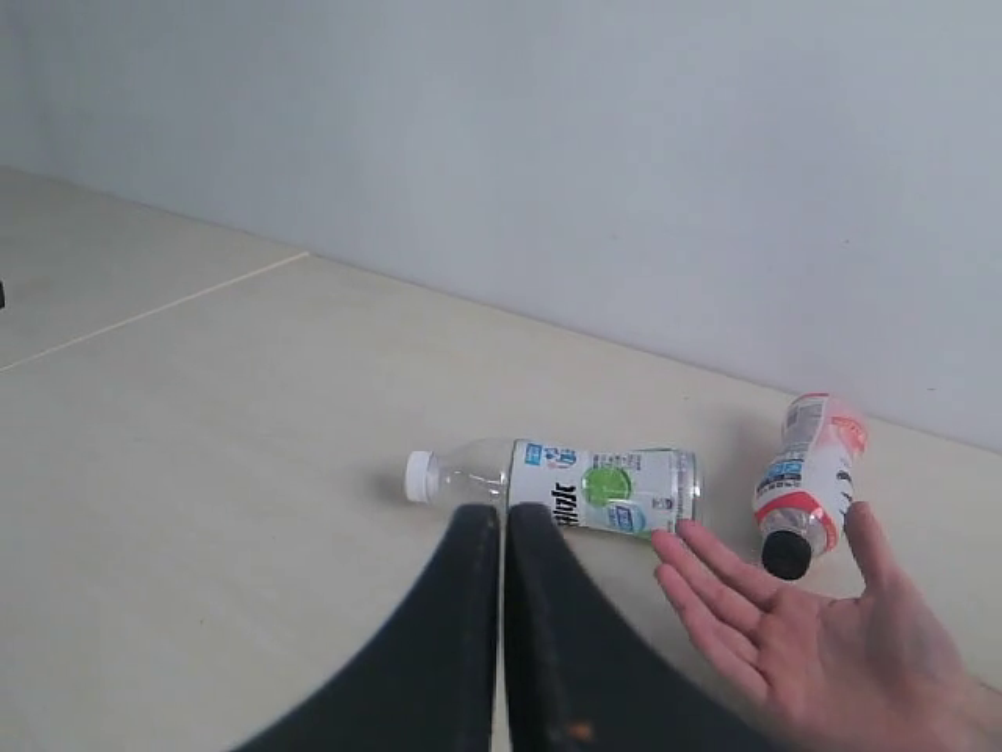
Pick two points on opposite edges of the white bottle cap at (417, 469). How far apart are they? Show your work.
Real size ≈ 3.9 cm
Endpoints: (416, 502), (419, 452)
Size in the image = sqrt((419 - 416)^2 + (502 - 452)^2) = 50 px
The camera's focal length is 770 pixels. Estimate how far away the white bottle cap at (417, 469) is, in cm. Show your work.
Depth = focal length * real size / size in the image = 770 * 3.9 / 50 = 60.1 cm
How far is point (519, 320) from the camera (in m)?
0.960
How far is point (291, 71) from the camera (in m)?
1.025
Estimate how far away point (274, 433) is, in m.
0.748
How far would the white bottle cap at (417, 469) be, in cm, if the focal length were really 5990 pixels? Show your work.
Depth = focal length * real size / size in the image = 5990 * 3.9 / 50 = 467.2 cm
